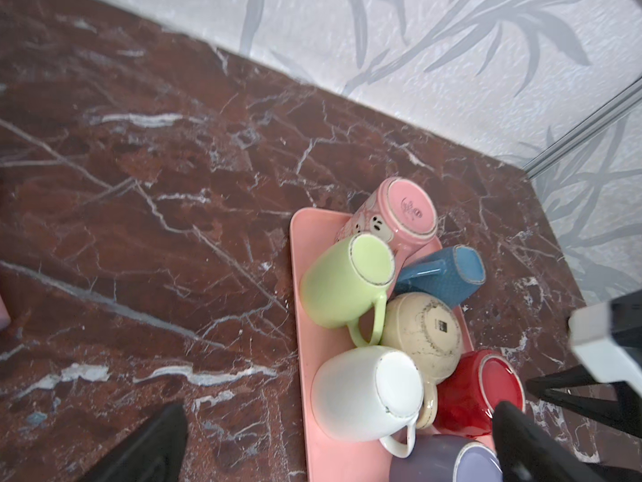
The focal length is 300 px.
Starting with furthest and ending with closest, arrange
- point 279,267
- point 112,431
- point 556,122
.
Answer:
point 556,122 > point 279,267 > point 112,431

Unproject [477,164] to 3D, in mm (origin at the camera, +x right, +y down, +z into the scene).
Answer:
(383, -174, 716)

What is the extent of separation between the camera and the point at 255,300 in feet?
1.145

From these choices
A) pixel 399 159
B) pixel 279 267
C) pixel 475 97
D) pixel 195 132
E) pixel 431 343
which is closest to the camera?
pixel 431 343

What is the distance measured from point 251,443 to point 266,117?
0.409 m

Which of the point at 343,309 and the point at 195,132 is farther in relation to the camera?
the point at 195,132

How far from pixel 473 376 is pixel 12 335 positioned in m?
0.423

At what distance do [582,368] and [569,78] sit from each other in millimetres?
693

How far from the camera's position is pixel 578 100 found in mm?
680

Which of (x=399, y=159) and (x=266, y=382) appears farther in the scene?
(x=399, y=159)

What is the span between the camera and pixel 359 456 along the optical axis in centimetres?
31.4

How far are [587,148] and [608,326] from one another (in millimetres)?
836

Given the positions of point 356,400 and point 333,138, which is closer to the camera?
point 356,400

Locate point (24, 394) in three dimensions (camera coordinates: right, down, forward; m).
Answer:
(-0.225, 0.109, 0.245)

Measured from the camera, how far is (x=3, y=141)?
1.057ft

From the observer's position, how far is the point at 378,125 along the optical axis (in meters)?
0.607

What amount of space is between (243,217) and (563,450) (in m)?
0.365

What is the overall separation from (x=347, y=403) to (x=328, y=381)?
0.114 feet

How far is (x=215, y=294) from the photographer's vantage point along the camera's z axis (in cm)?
33.5

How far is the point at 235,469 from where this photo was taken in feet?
0.892

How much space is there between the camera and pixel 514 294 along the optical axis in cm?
55.1

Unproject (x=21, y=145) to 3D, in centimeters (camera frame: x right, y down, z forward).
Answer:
(-29.7, -8.8, 32.6)

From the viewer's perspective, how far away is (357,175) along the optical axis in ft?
1.689
